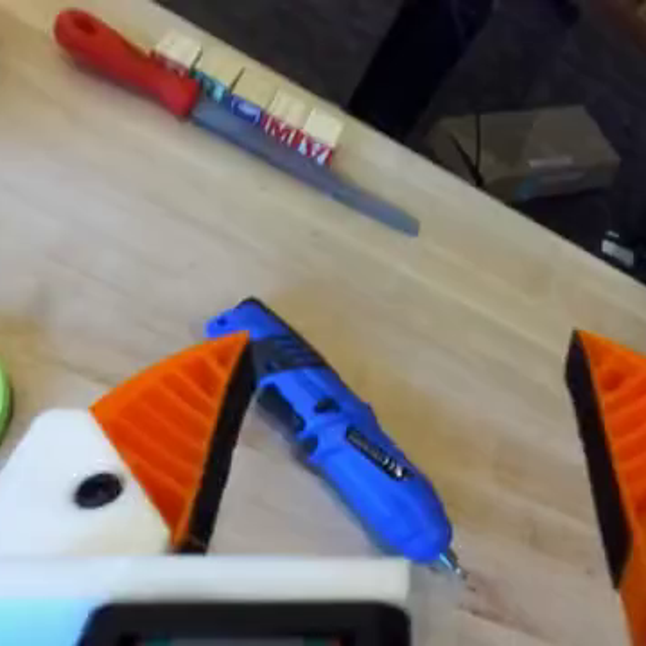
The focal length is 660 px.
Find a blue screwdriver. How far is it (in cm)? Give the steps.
Position in the image: (347, 449)
Endpoints: (235, 307), (446, 568)
Apparent span = √((446 − 235)² + (568 − 307)²) = 336 px
True span ≈ 22.3 cm
Depth = focal length × true span ÷ apparent span = 660 × 22.3 ÷ 336 = 43.8 cm
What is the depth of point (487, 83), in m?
2.254
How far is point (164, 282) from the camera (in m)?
0.443
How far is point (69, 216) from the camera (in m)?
0.433
